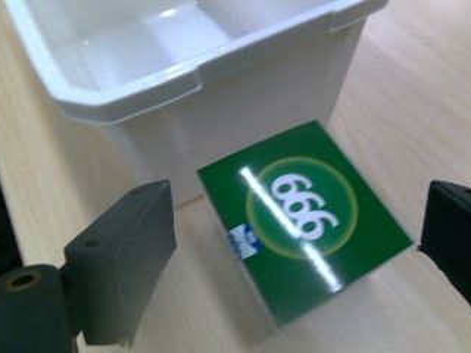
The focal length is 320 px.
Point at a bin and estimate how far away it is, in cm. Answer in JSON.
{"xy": [197, 75], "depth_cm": 13.7}
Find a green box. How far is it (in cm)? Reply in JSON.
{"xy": [315, 233], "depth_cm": 15.1}
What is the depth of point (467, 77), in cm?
30.3
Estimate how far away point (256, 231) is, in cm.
15.0
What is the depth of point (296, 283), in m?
0.139
